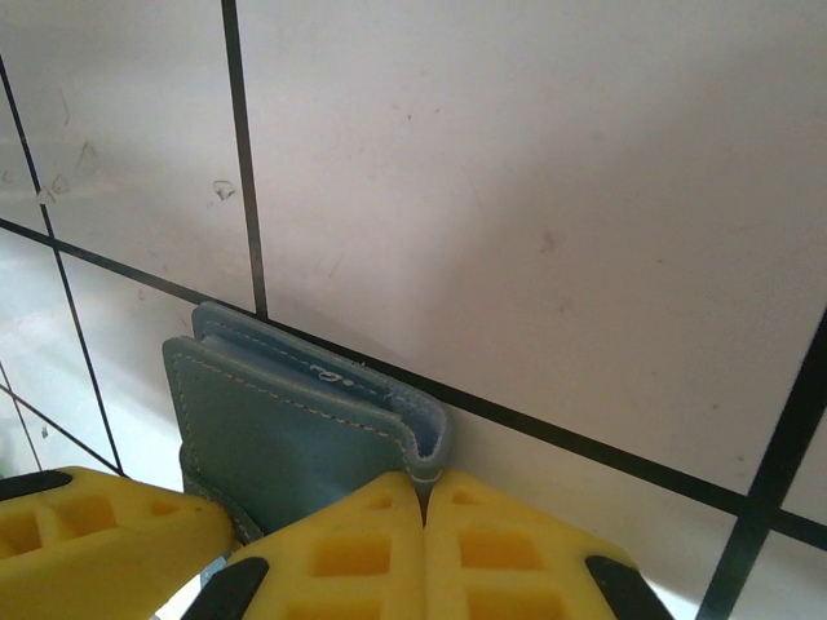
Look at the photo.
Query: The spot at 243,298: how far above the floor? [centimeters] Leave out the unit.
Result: 0.0
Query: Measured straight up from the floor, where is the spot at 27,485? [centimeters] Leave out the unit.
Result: 4.6
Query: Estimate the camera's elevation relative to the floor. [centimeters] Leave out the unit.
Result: 7.1
